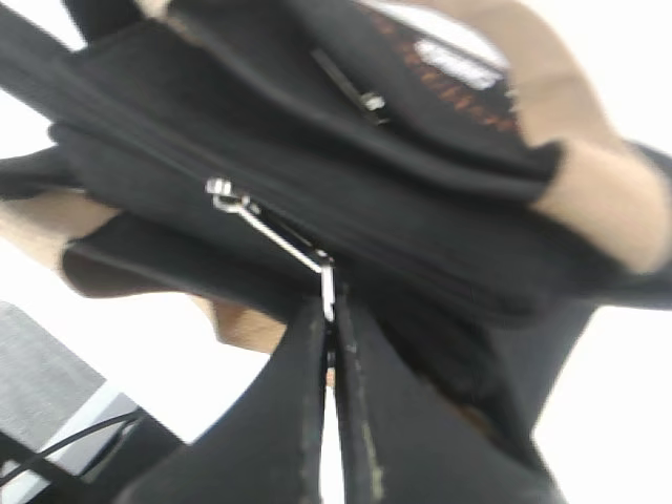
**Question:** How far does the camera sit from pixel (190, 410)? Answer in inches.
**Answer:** 14.2 inches.

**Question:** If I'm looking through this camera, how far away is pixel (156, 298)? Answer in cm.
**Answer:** 35.3 centimeters.

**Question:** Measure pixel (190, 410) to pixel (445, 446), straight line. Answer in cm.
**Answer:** 33.2 centimeters.

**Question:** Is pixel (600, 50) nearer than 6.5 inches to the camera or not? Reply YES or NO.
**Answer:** NO.

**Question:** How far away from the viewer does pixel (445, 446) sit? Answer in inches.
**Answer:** 2.6 inches.

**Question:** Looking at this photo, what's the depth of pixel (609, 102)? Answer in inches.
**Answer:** 10.4 inches.

